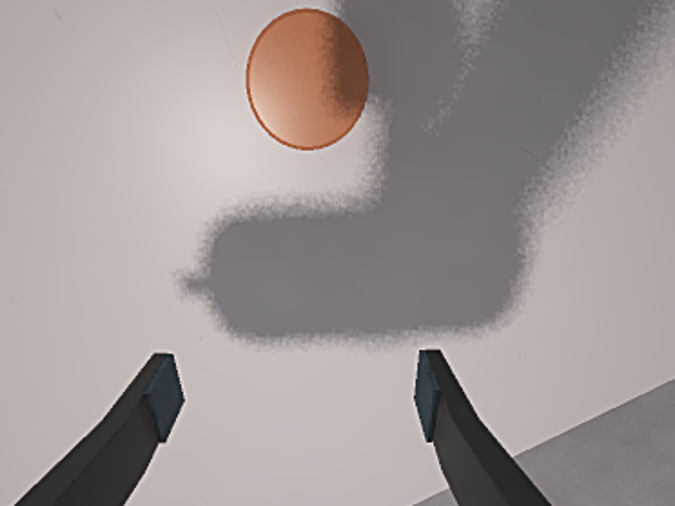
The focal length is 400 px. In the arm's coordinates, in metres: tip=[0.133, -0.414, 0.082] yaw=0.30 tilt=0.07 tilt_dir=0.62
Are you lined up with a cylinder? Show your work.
Cylinder: at (307, 78)
Going straight down, the gripper lands at: (296, 285)
Offset right in the picture ≈ 0.007 m
Offset up in the picture ≈ 0.076 m
Picture right, in the arm's axes = (cos(yaw), sin(yaw)) = (cos(0.30), sin(0.30)) = (0.955, 0.296)
Picture up, in the arm's axes = (-sin(yaw), cos(yaw)) = (-0.296, 0.955)
Move = offset right * picture right + offset up * picture up = 0.007 * (0.955, 0.296) + 0.076 * (-0.296, 0.955) = (-0.016, 0.075) m
Target = tip + move = (0.133, -0.414) + (-0.016, 0.075) = (0.117, -0.339) m
Length of the move = sqrt((-0.016)^2 + 0.075^2) = 0.077 m
Lined up (within 0.02 m)? 0.077 >= 0.02, so no
